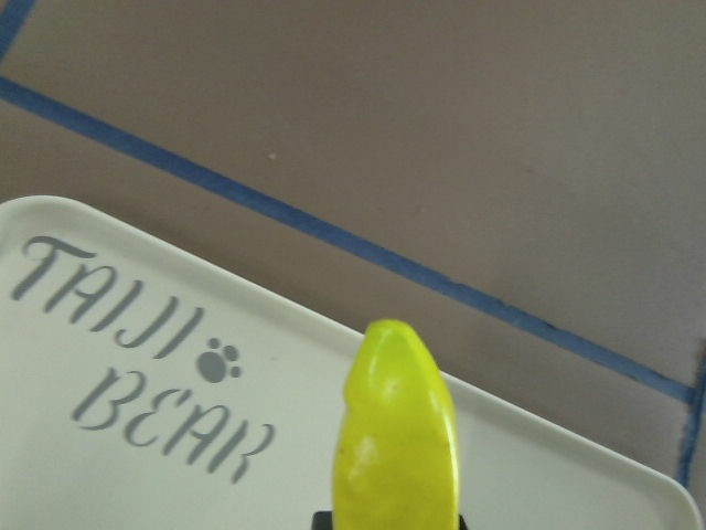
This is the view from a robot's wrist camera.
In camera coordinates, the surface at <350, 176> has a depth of 27.0 cm.
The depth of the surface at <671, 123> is 33.2 cm.
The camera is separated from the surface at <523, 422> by 27.4 cm.
